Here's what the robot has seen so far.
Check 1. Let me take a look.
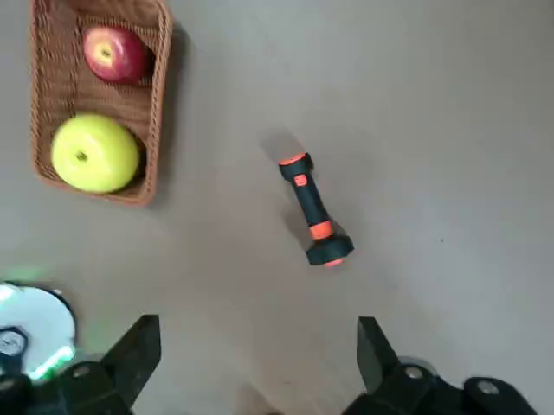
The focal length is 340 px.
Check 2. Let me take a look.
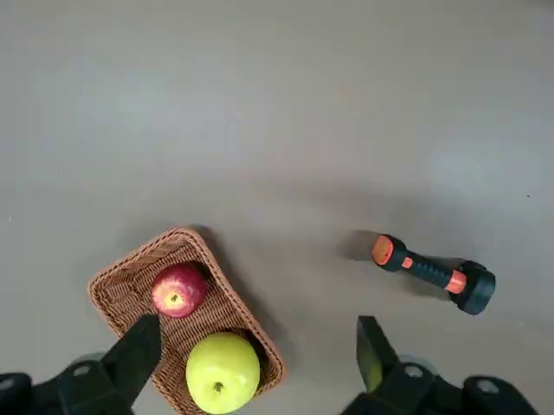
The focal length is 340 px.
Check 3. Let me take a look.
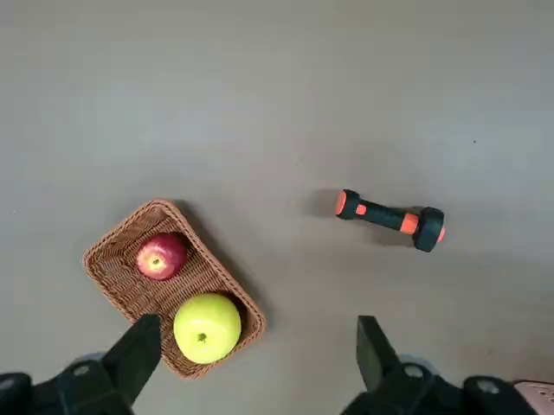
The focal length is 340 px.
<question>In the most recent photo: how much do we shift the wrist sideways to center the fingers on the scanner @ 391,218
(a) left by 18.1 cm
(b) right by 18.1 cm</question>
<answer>b</answer>
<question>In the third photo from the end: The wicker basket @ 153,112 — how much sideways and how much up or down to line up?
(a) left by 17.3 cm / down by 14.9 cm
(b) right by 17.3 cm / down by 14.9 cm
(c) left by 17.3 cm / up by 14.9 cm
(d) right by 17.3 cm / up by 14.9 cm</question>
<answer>c</answer>
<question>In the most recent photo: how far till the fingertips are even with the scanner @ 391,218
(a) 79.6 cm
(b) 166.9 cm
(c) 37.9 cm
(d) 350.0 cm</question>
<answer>c</answer>
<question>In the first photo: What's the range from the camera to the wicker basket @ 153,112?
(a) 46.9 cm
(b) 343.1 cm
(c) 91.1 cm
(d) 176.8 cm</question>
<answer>a</answer>
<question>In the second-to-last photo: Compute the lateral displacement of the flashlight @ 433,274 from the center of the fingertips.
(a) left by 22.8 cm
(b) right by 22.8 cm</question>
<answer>b</answer>
